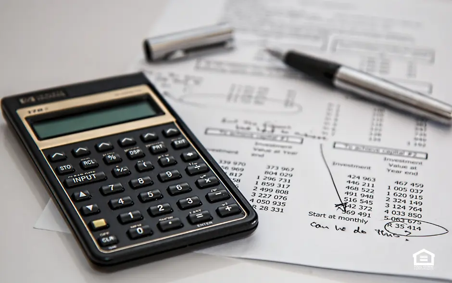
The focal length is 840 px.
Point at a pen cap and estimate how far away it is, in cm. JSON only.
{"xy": [189, 42], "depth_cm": 53.0}
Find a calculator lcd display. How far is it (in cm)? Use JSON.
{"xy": [93, 120], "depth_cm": 43.9}
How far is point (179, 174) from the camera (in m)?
0.404
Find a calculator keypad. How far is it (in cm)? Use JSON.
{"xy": [142, 186], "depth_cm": 39.7}
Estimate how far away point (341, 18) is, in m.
0.577
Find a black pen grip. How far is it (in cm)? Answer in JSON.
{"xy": [312, 66], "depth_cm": 50.1}
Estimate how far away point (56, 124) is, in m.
0.434
